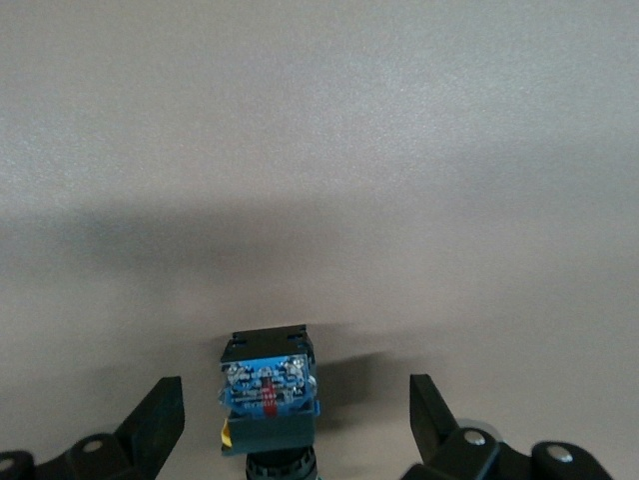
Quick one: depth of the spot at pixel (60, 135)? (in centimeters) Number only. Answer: 14.6
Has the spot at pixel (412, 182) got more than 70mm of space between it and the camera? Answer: yes
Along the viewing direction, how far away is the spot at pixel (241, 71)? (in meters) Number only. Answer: 0.146
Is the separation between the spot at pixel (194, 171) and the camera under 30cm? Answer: yes
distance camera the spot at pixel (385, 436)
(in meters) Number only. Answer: 0.177
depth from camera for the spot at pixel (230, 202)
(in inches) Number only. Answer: 6.1
